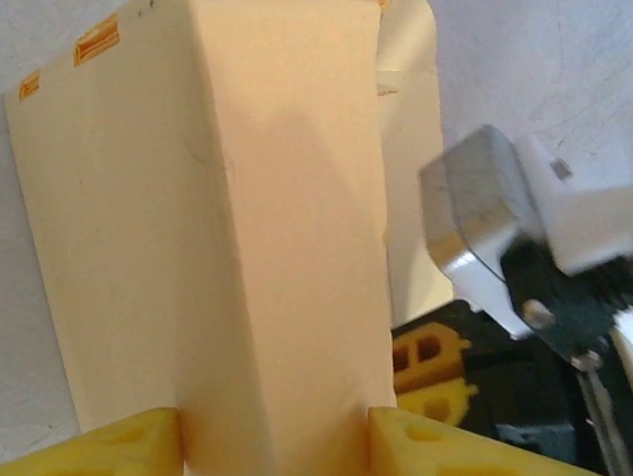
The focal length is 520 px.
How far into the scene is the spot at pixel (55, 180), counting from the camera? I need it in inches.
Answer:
Somewhere near 4.4 in.
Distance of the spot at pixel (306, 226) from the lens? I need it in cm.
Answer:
7.6 cm from the camera.
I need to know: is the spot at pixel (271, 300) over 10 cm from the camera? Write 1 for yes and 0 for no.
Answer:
0
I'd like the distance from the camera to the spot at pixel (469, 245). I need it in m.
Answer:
0.114 m.
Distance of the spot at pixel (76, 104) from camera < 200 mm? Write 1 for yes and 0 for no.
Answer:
1
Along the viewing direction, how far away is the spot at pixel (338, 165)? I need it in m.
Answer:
The camera is 0.079 m from the spot at pixel (338, 165).
